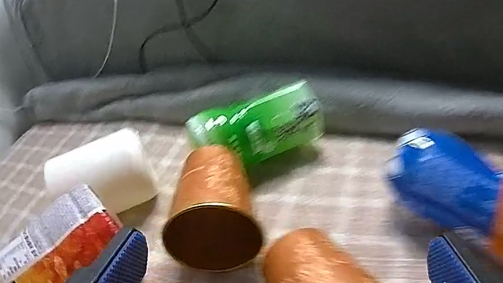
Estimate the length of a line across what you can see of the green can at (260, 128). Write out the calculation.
Real size ≈ 10.9 cm
Edge pixels: (209, 145), (320, 110)
Size in pixels = √((320 − 209)² + (145 − 110)²) = 116 px
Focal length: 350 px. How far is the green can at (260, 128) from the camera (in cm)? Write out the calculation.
Distance = focal length × real size ÷ size in pixels = 350 × 10.9 ÷ 116 = 32.9 cm
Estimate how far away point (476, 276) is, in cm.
8.0
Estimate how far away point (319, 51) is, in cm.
38.5
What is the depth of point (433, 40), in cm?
34.2
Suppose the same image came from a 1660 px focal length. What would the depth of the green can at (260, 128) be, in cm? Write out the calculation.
Distance = focal length × real size ÷ size in pixels = 1660 × 10.9 ÷ 116 = 156.0 cm
